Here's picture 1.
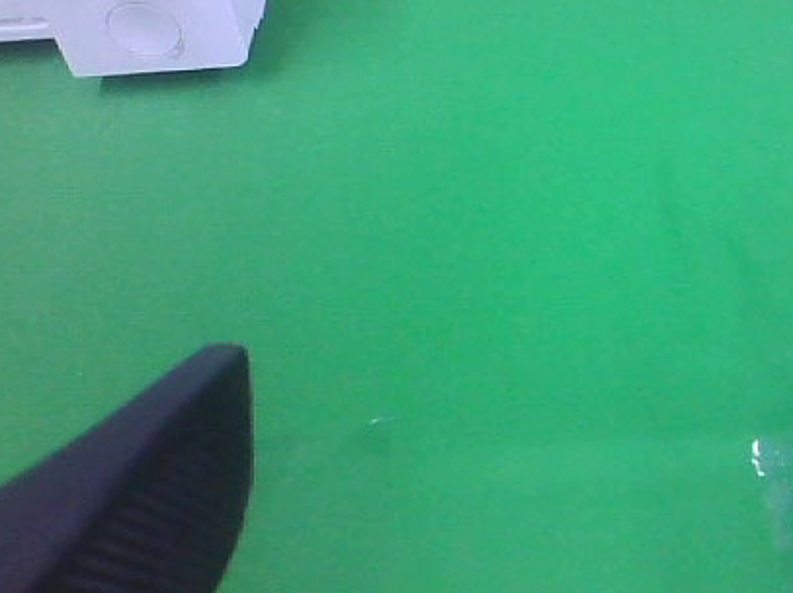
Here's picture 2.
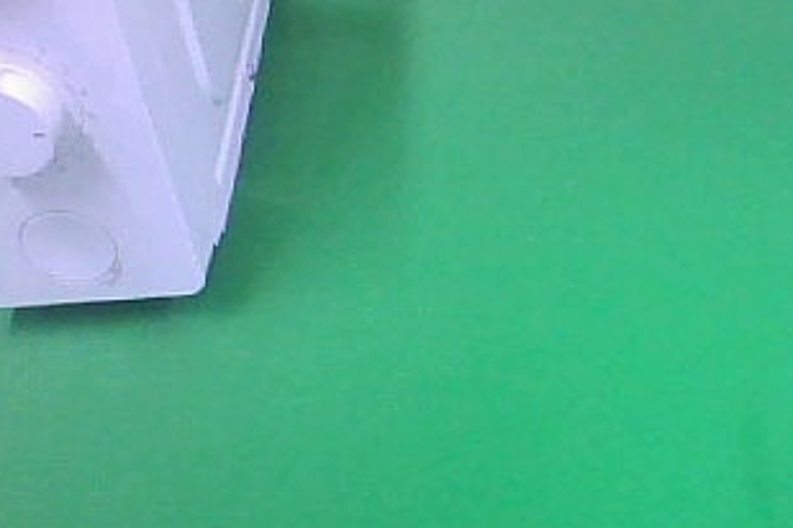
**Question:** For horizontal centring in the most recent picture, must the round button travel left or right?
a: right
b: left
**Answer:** a

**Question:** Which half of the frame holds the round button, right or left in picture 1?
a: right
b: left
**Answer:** b

